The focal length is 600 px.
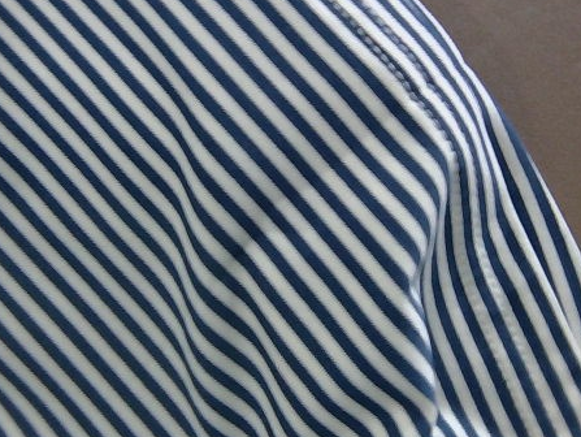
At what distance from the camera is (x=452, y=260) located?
15.3 centimetres

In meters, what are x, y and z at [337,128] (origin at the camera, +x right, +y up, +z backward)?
(0.012, 0.023, -0.150)

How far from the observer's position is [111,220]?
155 mm

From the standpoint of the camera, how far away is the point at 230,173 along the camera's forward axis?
149mm

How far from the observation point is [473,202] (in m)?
0.153

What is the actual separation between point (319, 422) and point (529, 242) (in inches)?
2.76

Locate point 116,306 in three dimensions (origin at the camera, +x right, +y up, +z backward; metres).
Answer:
(-0.045, -0.023, -0.155)

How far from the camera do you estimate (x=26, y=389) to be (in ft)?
0.506

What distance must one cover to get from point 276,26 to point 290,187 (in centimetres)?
4.1

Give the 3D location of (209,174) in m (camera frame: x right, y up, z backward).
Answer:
(-0.020, 0.011, -0.150)

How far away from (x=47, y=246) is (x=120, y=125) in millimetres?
37

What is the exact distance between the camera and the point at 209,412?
0.154 m

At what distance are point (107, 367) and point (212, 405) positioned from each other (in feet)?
0.094

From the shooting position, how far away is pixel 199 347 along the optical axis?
153 mm

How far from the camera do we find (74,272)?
155 mm

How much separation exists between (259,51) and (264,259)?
0.053 metres

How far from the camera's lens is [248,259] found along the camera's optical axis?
148 millimetres
